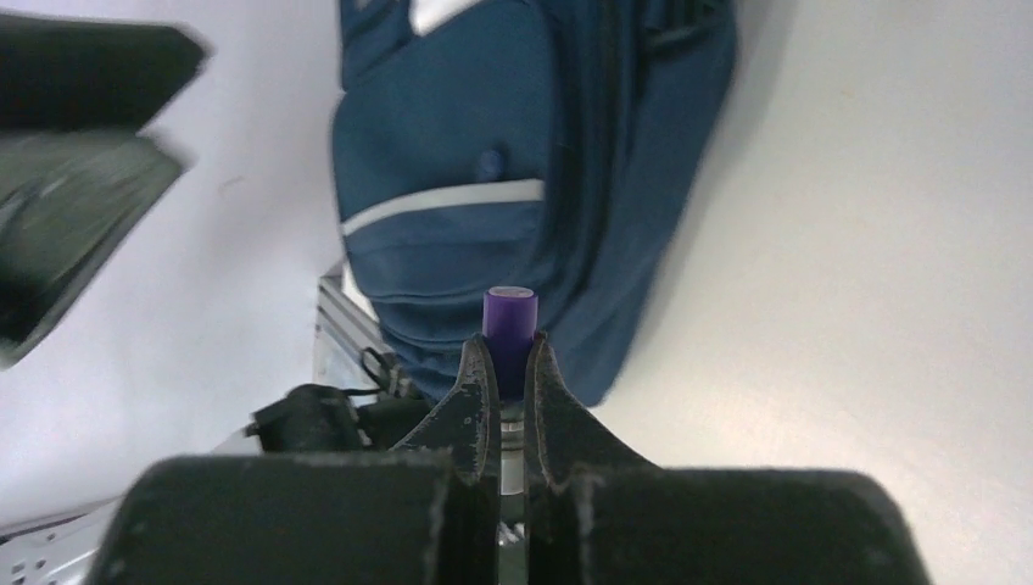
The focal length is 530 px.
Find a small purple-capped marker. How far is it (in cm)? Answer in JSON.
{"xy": [507, 326], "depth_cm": 13.2}
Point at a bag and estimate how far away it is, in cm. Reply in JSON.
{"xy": [525, 121], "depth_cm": 24.6}
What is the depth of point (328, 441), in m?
0.41
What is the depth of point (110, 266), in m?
0.57
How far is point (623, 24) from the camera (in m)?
0.23
